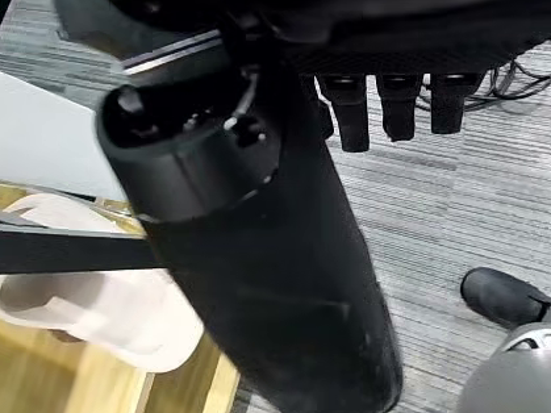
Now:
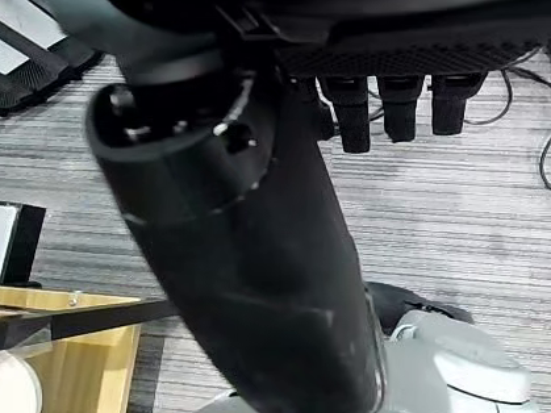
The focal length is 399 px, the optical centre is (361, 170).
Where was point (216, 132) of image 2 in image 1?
moved
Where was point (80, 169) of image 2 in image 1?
hidden
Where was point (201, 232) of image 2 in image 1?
on the gripper
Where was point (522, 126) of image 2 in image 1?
out of view
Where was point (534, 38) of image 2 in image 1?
on the gripper
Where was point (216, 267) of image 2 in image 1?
on the gripper
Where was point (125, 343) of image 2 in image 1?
hidden
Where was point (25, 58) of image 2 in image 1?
hidden
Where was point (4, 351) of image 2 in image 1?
hidden
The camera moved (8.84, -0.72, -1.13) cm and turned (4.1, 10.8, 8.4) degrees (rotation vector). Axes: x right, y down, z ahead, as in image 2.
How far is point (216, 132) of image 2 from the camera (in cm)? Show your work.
Same point in image 1: it moved, so can't triangulate
Estimated depth: about 6.1 cm
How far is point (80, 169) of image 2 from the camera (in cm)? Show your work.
Same point in image 1: hidden, so can't triangulate
Estimated depth: about 74.8 cm
